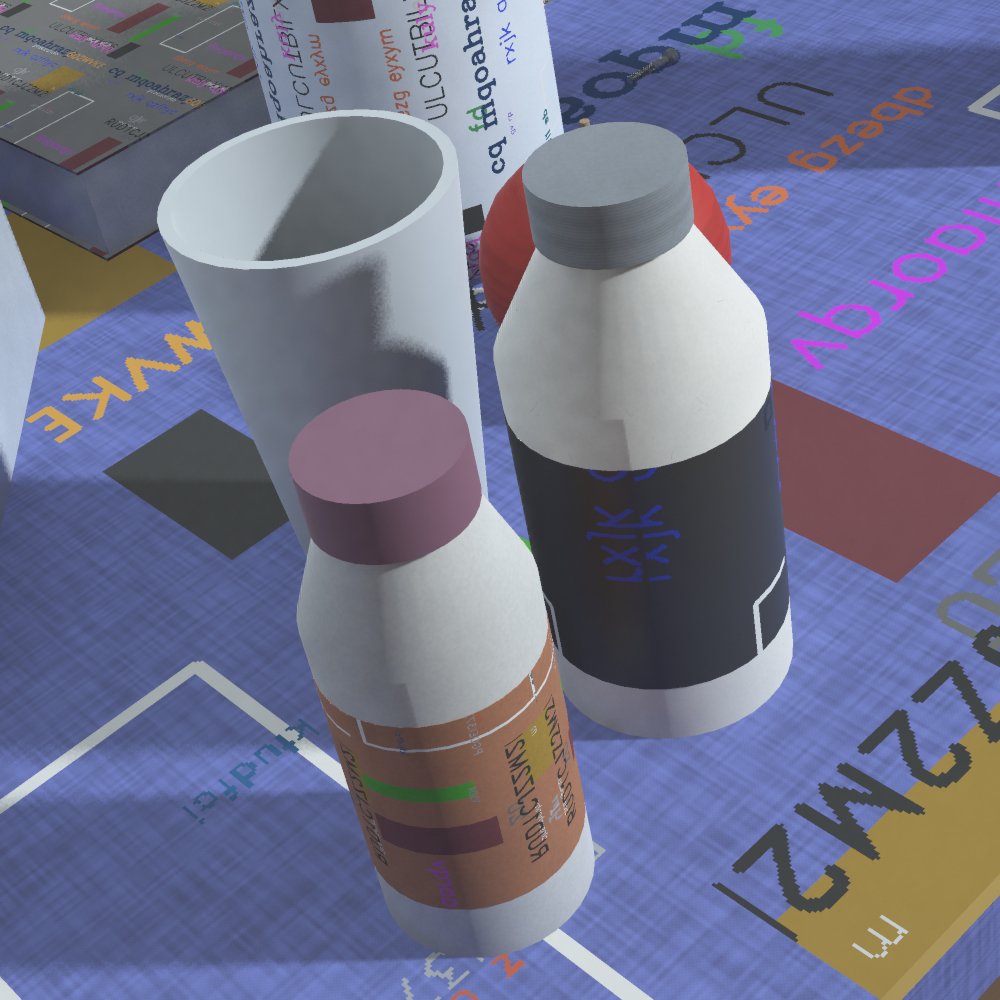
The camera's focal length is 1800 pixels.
How far away does the point at (622, 625) sit from the point where this was shot, in mm? Answer in a sentence.
Answer:
From where the picture was taken, the point at (622, 625) is about 362 millimeters away.
Measure how far the cup at (334, 299) and the bolt at (666, 59) are from each other. (in mm) Answer in a sentence.
Answer:
The straight-line distance between the cup at (334, 299) and the bolt at (666, 59) is 288 millimeters.
camera to the bolt at (666, 59) distance pls
(in mm) Answer in a sentence.
Answer:
Relative to the camera, the bolt at (666, 59) sits at a depth of 614 millimeters.
How far does the camera sit from the cup at (334, 299), in mm? Answer in a sentence.
Answer:
The image puts the cup at (334, 299) at a depth of 364 millimeters.
